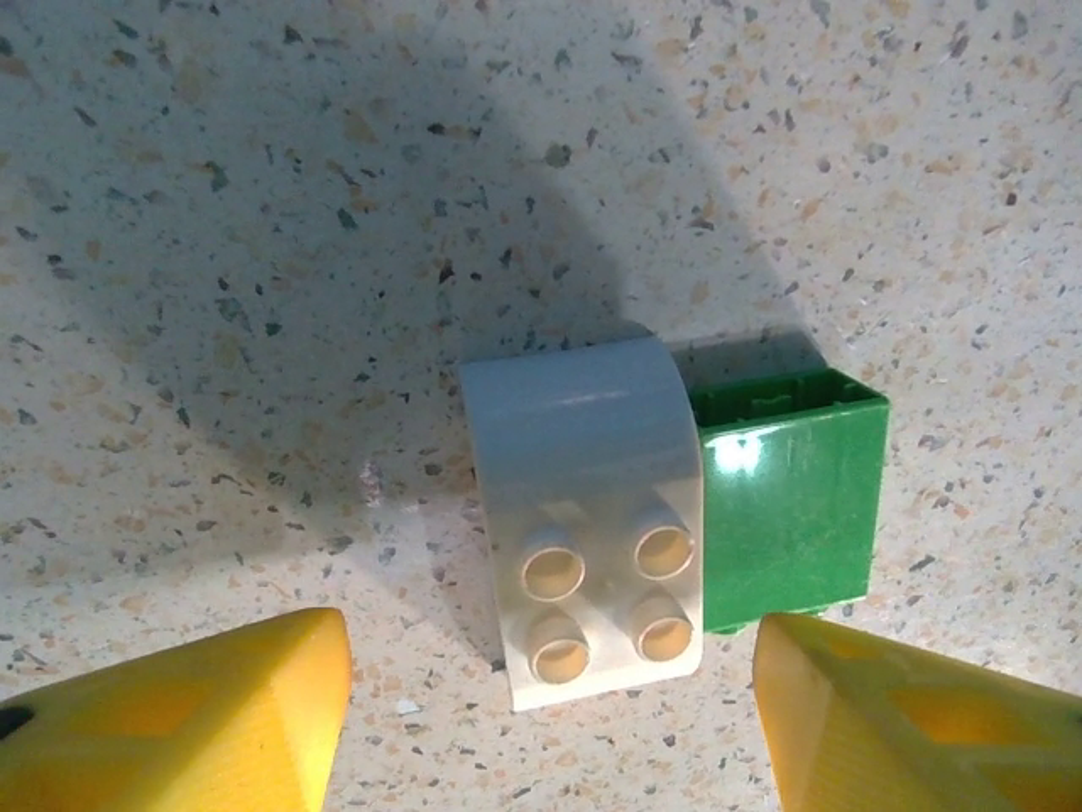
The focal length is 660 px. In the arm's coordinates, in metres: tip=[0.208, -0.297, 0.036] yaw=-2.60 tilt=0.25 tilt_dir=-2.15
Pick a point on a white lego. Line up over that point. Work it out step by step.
White lego: pixel (584, 508)
Spot straight below the gripper: (545, 632)
Gap right in the picture ≈ 0.006 m
Gap up in the picture ≈ 0.019 m
Picture right, in the arm's axes = (cos(yaw), sin(yaw)) = (cos(-2.60), sin(-2.60)) = (-0.857, -0.516)
Picture up, in the arm's axes = (-sin(yaw), cos(yaw)) = (0.516, -0.857)
Move = gap right * picture right + gap up * picture up = 0.006 * (-0.857, -0.516) + 0.019 * (0.516, -0.857) = (0.005, -0.019) m
Target = tip + move = (0.208, -0.297) + (0.005, -0.019) = (0.213, -0.316) m
Length of the move = sqrt(0.005^2 + (-0.019)^2) = 0.01965 m
Lined up already (within 0.02 m)? 0.01965 < 0.02, so yes
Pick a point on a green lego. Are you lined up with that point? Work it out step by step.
Green lego: pixel (790, 499)
Spot straight below the gripper: (545, 632)
Gap right in the picture ≈ 0.040 m
Gap up in the picture ≈ 0.014 m
Picture right, in the arm's axes = (cos(yaw), sin(yaw)) = (cos(-2.60), sin(-2.60)) = (-0.857, -0.516)
Picture up, in the arm's axes = (-sin(yaw), cos(yaw)) = (0.516, -0.857)
Move = gap right * picture right + gap up * picture up = 0.040 * (-0.857, -0.516) + 0.014 * (0.516, -0.857) = (-0.027, -0.033) m
Target = tip + move = (0.208, -0.297) + (-0.027, -0.033) = (0.181, -0.330) m
Length of the move = sqrt((-0.027)^2 + (-0.033)^2) = 0.043 m
Lined up (within 0.02 m)? 0.043 >= 0.02, so no
